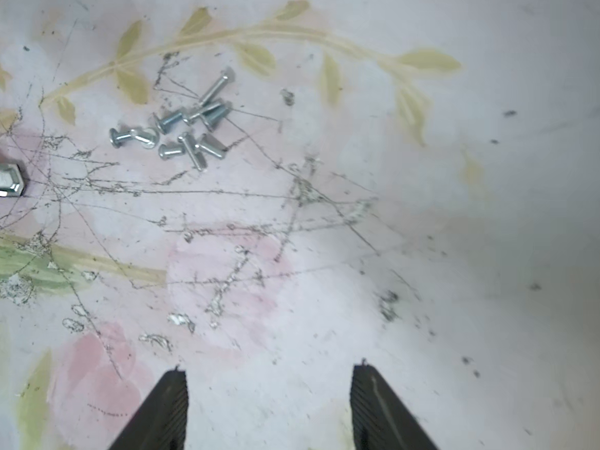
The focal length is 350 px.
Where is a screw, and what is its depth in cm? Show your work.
Pixel: (186, 137)
Opposite edges: (182, 133), (203, 169)
Size in pixels = √((203 - 182)² + (169 - 133)²) = 42 px
Actual size ≈ 2.2 cm
Depth = focal length · actual size / size in pixels = 350 · 2.2 / 42 = 18.3 cm
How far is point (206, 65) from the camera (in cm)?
20.1
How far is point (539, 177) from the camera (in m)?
0.155
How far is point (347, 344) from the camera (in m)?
0.171
